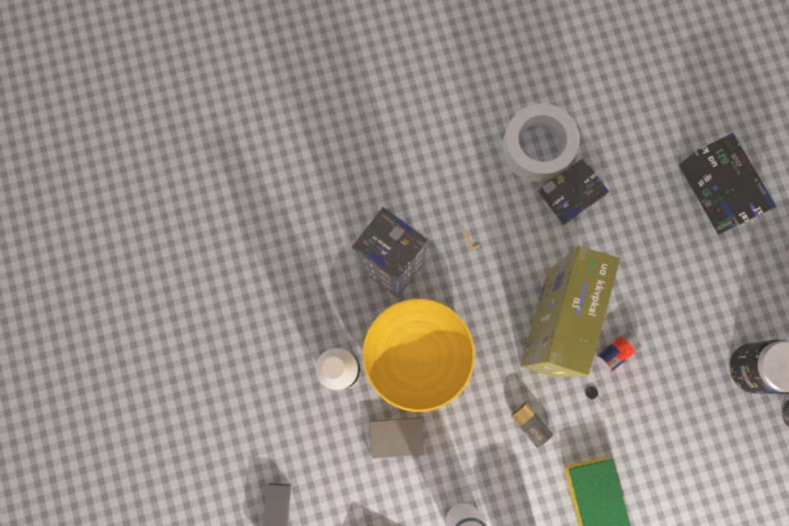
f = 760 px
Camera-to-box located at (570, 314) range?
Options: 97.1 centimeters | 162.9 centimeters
97.1 centimeters
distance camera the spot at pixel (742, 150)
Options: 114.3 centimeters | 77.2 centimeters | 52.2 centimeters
114.3 centimeters
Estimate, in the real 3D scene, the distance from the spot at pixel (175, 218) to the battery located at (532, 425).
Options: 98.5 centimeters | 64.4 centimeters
64.4 centimeters
